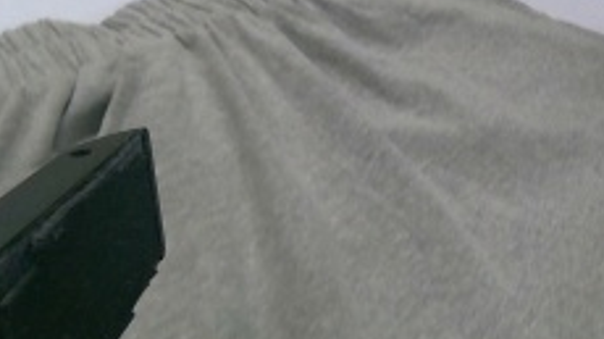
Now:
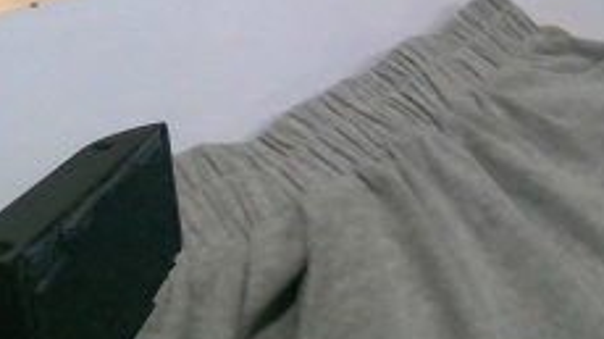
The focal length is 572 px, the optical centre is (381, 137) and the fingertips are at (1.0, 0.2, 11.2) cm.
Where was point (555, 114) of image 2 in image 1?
[361, 7]
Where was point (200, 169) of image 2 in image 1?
[44, 33]
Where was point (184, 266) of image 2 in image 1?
[20, 86]
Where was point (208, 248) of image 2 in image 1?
[44, 76]
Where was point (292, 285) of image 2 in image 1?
[108, 96]
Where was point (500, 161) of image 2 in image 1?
[302, 33]
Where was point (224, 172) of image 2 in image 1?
[65, 36]
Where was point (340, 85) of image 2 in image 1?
out of view
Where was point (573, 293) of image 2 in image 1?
[344, 108]
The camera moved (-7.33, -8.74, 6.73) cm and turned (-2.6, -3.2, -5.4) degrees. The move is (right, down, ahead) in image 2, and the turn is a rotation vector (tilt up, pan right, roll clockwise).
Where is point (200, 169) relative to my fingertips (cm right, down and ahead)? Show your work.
In image 1: (44, 33)
Lens distortion: small
Without the rotation = (44, 33) rotated by (2.6, 3.2, 5.4) degrees = (95, -20)
Disparity in y = -20 - 169 = -189 px
Pixels from centre = -20 - 137 = -157 px
Depth = (focal length * move down - pixels from centre * move ahead) / disparity = (572 * (-8.74) - (-157) * 6.73) / (-189) = (-4999.28 - (-1056.61)) / (-189) = -3942.67 / (-189) = 20.9 cm
Right of the camera = (x - centre x) * depth / focal length = (200 - 381) * 20.9 / 572 = -6.6 cm
Down from the camera = (y - centre y) * depth / focal length = (169 - 137) * 20.9 / 572 = 1.2 cm
From the fingertips = (right, down, depth) - fingertips = (-6.6, 1.2, 20.9) - (1.0, 0.2, 11.2) = (-7.6, 1.0, 9.7) cm
Is that point where the fingertips would close? no
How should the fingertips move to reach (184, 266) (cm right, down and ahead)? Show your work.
In image 1: (20, 86)
Lens distortion: small
Without the rotation = (20, 86) rotated by (2.6, 3.2, 5.4) degrees = (68, 30)
Disparity in y = 30 - 266 = -236 px
Pixels from centre = 30 - 137 = -107 px
Depth = (focal length * move down - pixels from centre * move ahead) / disparity = (572 * (-8.74) - (-107) * 6.73) / (-236) = (-4999.28 - (-720.11)) / (-236) = -4279.17 / (-236) = 18.1 cm
Right of the camera = (x - centre x) * depth / focal length = (184 - 381) * 18.1 / 572 = -6.2 cm
Down from the camera = (y - centre y) * depth / focal length = (266 - 137) * 18.1 / 572 = 4.1 cm
From the fingertips = (right, down, depth) - fingertips = (-6.2, 4.1, 18.1) - (1.0, 0.2, 11.2) = (-7.2, 3.9, 6.9) cm
Is that point where the fingertips would close? no
